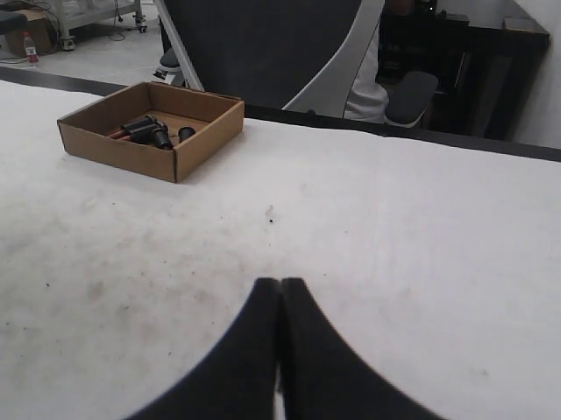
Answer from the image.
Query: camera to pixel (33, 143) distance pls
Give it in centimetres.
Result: 50.7 cm.
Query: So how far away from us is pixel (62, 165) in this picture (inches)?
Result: 18.5 in.
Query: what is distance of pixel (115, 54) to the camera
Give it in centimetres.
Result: 325.5 cm.
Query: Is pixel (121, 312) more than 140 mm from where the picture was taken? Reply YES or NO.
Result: YES.
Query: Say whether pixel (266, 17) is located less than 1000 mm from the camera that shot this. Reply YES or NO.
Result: YES.
